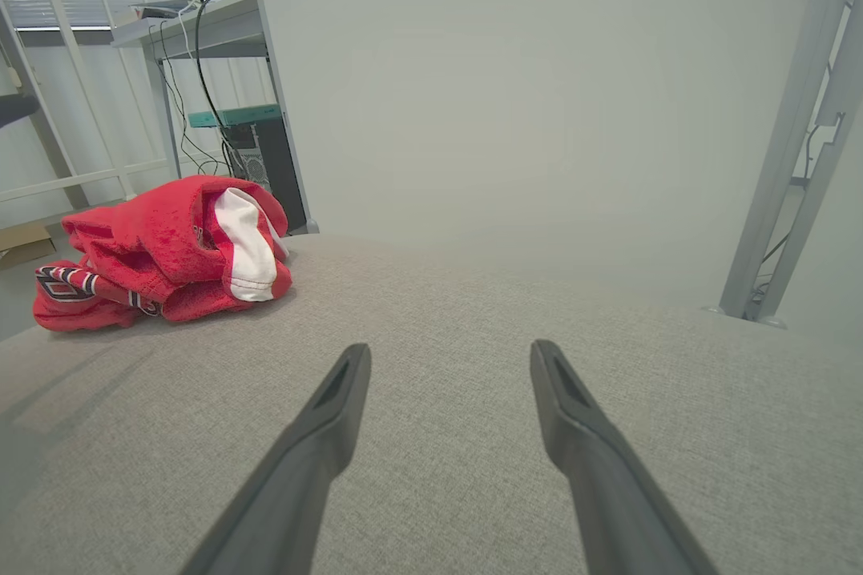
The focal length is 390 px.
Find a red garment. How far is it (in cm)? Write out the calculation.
Position in the image: (186, 253)
Edge pixels: (146, 193), (170, 319)
Span in pixels = √((170 - 146)² + (319 - 193)²) = 128 px
Real span ≈ 10.4 cm
Depth = focal length × real span / span in pixels = 390 × 10.4 / 128 = 31.7 cm
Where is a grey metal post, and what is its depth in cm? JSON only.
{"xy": [69, 189], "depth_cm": 186.6}
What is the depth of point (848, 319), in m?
0.479
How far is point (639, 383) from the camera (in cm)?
23.4
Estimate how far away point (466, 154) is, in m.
0.699
